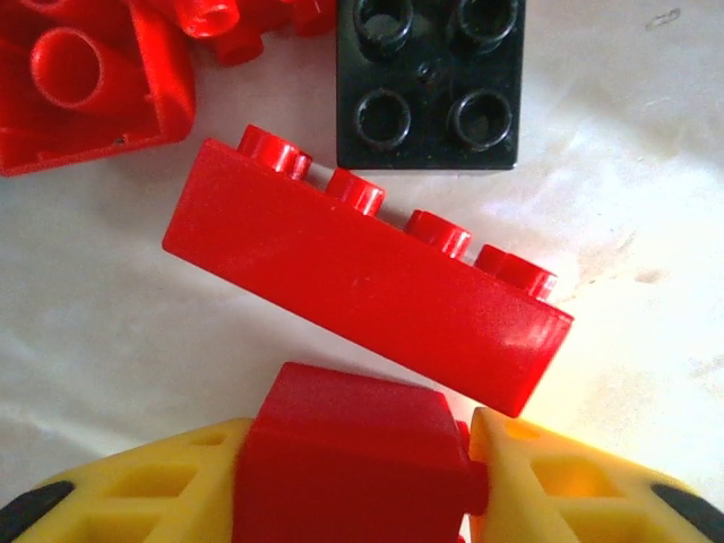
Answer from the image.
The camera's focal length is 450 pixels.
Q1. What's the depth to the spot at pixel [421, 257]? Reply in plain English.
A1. 2.7 in from the camera.

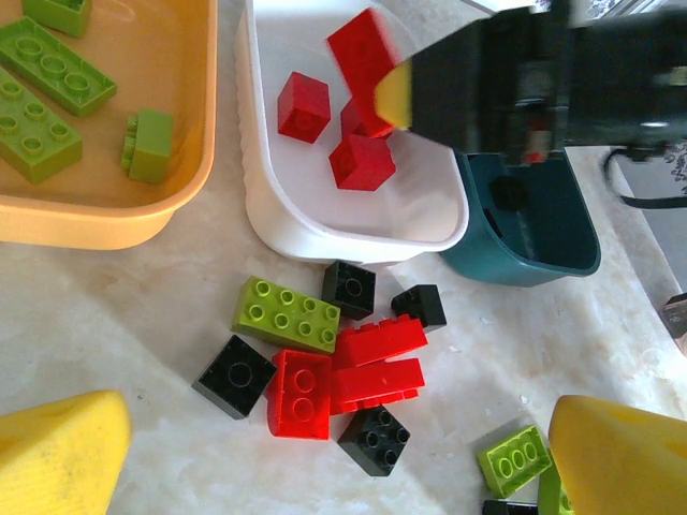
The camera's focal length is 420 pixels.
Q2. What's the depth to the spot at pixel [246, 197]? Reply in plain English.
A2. 11.5 in from the camera.

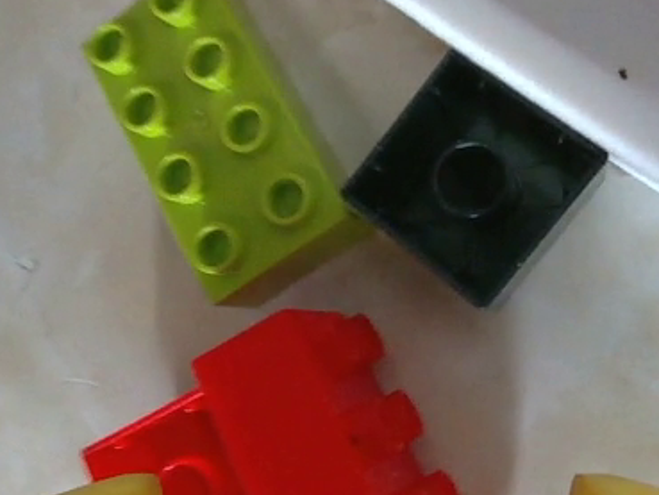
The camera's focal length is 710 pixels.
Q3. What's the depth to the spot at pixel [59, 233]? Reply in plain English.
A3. 6.6 in from the camera.

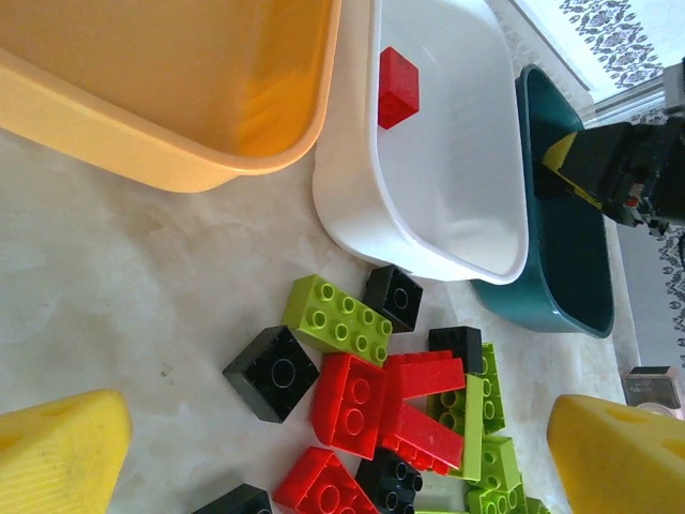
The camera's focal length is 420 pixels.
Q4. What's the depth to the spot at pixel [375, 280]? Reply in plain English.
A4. 10.5 in from the camera.

